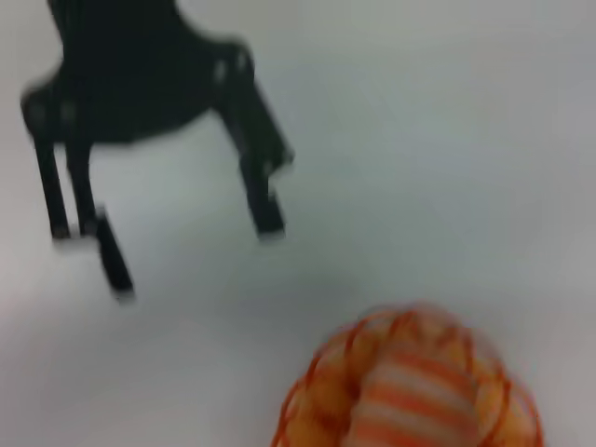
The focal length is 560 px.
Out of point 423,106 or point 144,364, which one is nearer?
point 144,364

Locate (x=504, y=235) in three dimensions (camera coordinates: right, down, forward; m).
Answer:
(0.132, 0.007, 0.374)

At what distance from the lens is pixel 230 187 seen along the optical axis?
1.292 ft

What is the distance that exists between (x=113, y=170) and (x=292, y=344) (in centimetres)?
18.0

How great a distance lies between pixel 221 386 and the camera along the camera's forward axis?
12.88 inches

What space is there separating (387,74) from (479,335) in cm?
21.5

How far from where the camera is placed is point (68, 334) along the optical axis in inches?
13.52

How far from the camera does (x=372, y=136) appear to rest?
414 mm

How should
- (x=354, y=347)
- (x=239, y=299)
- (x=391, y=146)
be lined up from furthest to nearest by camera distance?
(x=391, y=146), (x=239, y=299), (x=354, y=347)

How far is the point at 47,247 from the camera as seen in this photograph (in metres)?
0.372

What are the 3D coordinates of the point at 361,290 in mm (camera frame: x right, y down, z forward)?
(36, 41, 355)

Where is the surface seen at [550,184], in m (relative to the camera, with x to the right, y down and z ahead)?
(0.170, -0.028, 0.392)

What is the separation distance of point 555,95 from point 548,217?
0.109 m

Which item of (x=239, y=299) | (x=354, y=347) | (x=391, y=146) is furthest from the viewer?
(x=391, y=146)

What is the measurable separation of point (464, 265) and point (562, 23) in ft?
0.797

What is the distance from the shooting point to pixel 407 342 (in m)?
0.304

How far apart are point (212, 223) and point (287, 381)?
11.8 centimetres

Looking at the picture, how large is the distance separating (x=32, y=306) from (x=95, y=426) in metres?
0.088

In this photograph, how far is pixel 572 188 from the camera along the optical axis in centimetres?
39.1

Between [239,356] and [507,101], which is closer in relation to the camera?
[239,356]

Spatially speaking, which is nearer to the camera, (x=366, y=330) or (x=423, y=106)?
(x=366, y=330)

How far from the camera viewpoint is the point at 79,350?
1.110ft

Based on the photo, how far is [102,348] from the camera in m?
0.339
